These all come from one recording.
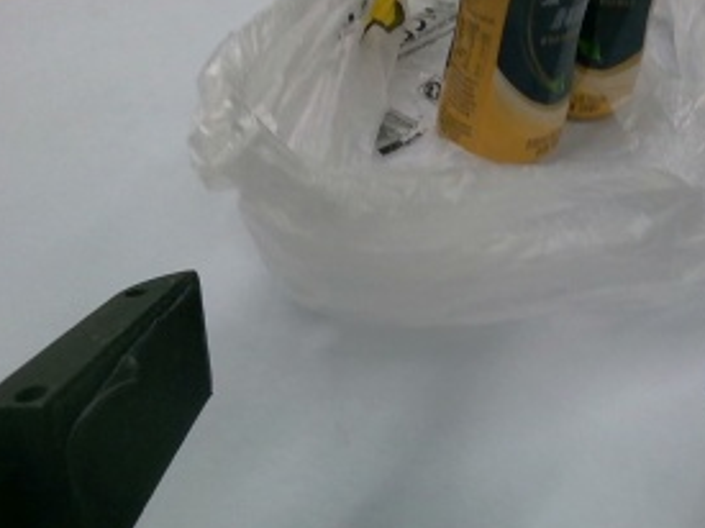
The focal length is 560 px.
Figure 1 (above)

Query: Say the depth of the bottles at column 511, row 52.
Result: 212mm
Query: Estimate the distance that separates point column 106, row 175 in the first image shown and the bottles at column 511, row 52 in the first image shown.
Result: 184mm
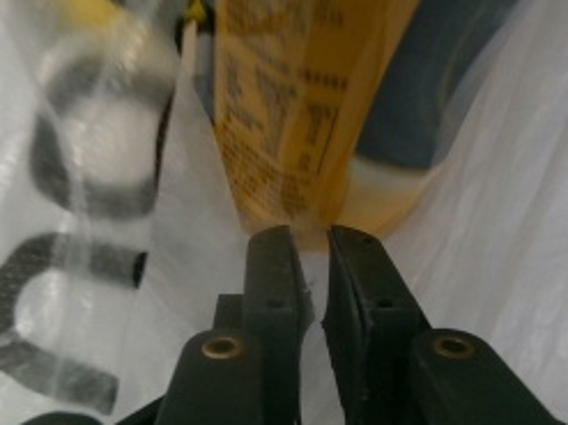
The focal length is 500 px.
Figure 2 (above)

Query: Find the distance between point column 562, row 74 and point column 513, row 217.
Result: 45mm
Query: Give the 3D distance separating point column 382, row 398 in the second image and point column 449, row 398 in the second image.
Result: 20mm
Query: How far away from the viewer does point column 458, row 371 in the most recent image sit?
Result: 61mm
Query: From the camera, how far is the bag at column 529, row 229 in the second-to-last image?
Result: 220mm
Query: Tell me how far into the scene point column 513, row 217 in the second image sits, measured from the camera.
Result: 141mm
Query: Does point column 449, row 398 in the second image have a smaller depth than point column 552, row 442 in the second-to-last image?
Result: yes
